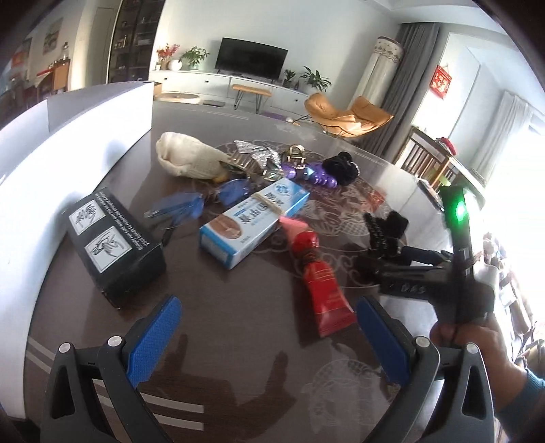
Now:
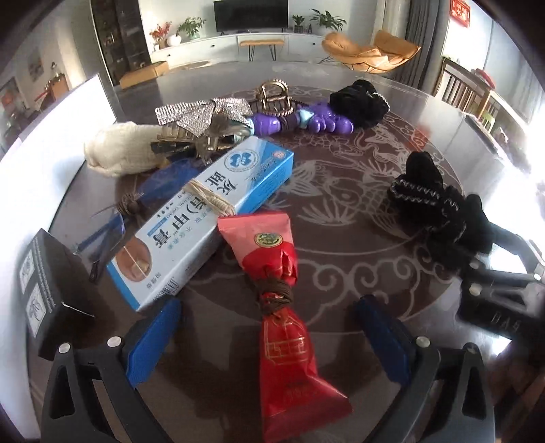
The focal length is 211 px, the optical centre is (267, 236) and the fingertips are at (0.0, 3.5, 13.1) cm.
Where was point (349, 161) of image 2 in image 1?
[332, 204]
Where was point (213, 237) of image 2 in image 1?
[273, 225]
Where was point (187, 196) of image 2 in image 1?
[255, 201]
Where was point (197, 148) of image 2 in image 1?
[248, 174]
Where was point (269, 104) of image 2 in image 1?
[292, 159]
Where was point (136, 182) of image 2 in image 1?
[194, 184]
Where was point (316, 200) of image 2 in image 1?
[317, 222]
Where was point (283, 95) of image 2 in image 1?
[300, 155]
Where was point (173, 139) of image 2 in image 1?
[233, 164]
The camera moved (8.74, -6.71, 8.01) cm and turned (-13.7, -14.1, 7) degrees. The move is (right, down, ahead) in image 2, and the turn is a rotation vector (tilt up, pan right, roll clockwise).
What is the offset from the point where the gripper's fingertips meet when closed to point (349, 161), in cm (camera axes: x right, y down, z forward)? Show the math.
Same point in image 1: (332, 204)
Lens distortion: too large to triangulate
Depth ≈ 19.8 cm
Right of the camera ≈ 8.5 cm
Down from the camera ≈ -7.8 cm
Offset = (right, down, depth) - fingertips = (8.5, -7.8, 19.8) - (0.0, 3.5, 13.1) = (8.5, -11.3, 6.7) cm
Between the fingers? no
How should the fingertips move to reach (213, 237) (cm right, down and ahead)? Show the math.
Same point in image 1: (273, 225)
Lens distortion: small
Without the rotation = (273, 225) rotated by (13.7, 14.1, -7) degrees = (323, 167)
Disparity in x = 323 - 213 = 110 px
Pixels from centre = 323 - 267 = 56 px
Depth = (focal length * move right - pixels from centre * move ahead) / disparity = (211 * 8.74 - 56 * 8.01) / 110 = (1844.14 - 448.56) / 110 = 1395.58 / 110 = 12.7 cm
Right of the camera = (x - centre x) * depth / focal length = (213 - 267) * 12.7 / 211 = -3.3 cm
Down from the camera = (y - centre y) * depth / focal length = (237 - 236) * 12.7 / 211 = 0.1 cm
Offset = (right, down, depth) - fingertips = (-3.3, 0.1, 12.7) - (0.0, 3.5, 13.1) = (-3.3, -3.4, -0.4) cm
Between the fingers? no
